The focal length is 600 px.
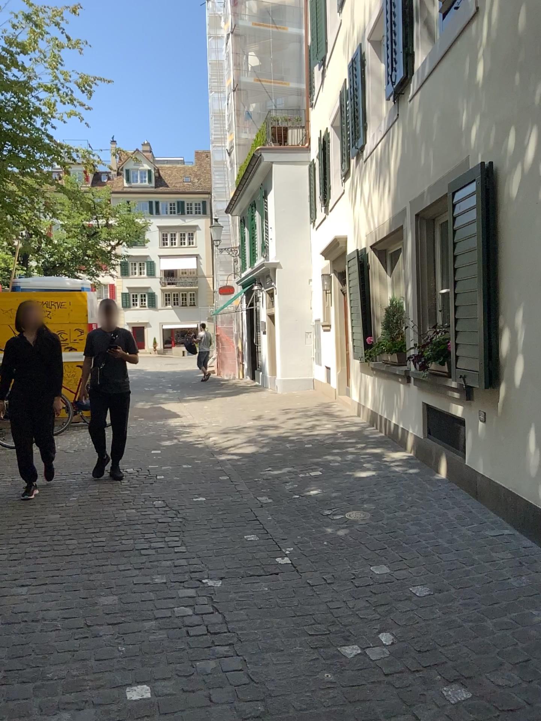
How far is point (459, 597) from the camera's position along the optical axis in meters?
2.99

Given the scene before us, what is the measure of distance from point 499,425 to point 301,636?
87.8 inches

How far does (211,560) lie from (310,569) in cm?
61

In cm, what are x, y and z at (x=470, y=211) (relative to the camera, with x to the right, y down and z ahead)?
(140, -103, 422)

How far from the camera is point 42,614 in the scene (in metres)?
2.91

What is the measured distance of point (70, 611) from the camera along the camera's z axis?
2.93 meters

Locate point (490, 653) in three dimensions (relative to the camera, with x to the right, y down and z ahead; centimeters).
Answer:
(91, 122, 249)

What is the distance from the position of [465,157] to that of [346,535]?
2.81 m

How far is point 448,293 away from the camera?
4680 mm

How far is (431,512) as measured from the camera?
4293 millimetres

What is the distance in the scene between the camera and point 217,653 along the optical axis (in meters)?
2.53

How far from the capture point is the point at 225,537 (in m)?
4.04

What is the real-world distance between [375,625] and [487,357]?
7.04 ft

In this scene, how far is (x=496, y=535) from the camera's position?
12.3 ft

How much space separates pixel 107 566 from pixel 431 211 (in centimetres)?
366

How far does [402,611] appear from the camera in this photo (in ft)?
9.49

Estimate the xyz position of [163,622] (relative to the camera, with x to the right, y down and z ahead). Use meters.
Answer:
(-0.51, 1.24, 2.81)
